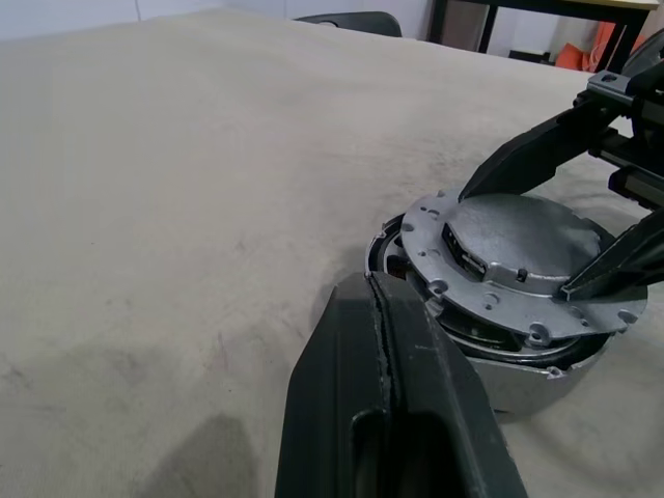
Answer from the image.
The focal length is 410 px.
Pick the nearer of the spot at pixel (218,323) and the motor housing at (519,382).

the motor housing at (519,382)

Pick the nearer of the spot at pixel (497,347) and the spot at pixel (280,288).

the spot at pixel (497,347)

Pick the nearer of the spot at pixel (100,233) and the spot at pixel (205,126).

the spot at pixel (100,233)

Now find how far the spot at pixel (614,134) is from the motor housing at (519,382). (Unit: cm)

13.8 centimetres

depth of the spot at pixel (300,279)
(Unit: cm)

18.8 centimetres

